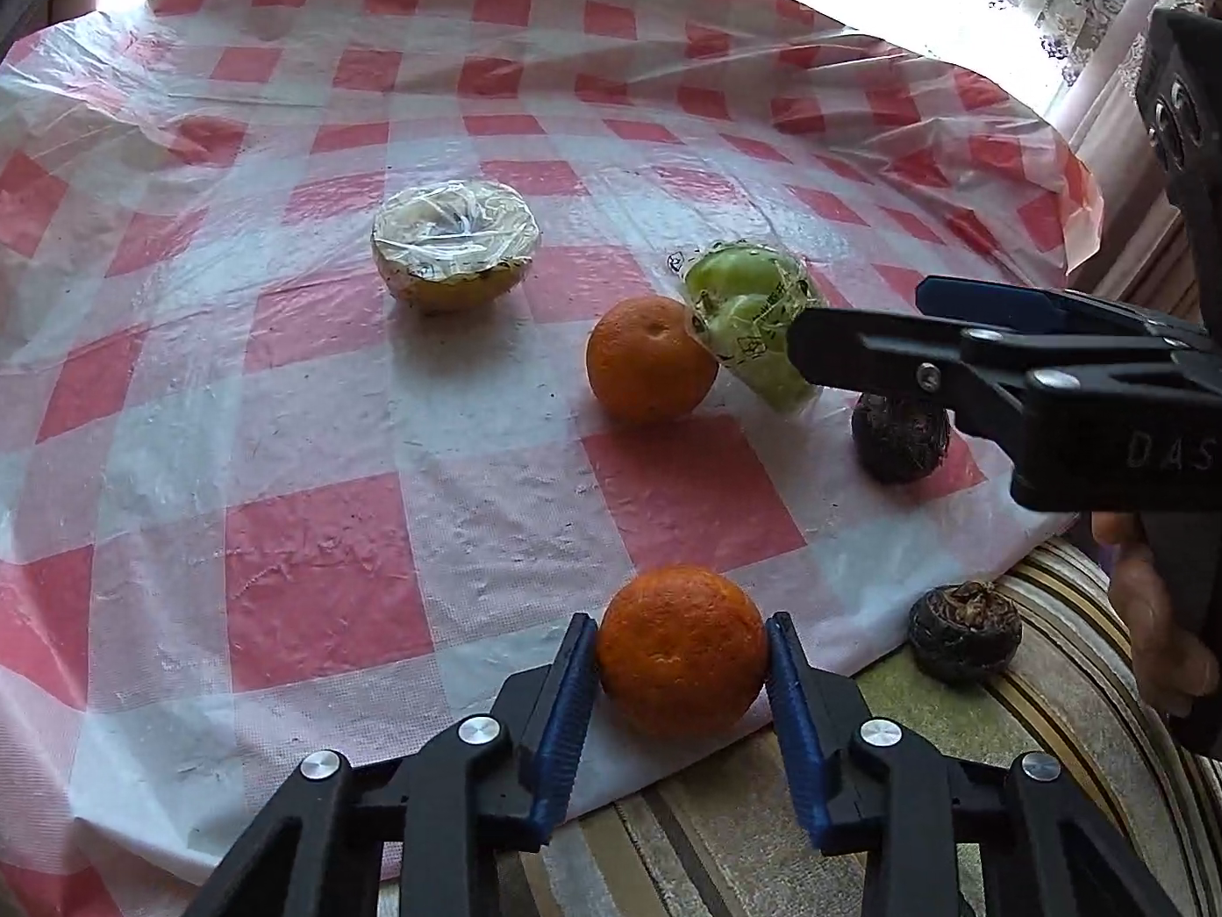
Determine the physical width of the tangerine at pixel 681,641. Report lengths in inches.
About 1.4 in, judging by the image.
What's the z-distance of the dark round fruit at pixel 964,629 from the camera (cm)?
Around 13.8 cm.
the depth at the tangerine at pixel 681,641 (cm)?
The depth is 10.6 cm.
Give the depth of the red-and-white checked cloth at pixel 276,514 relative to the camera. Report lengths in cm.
Estimated at 12.1 cm.
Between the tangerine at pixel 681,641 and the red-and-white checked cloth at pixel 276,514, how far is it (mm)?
It's about 117 mm.
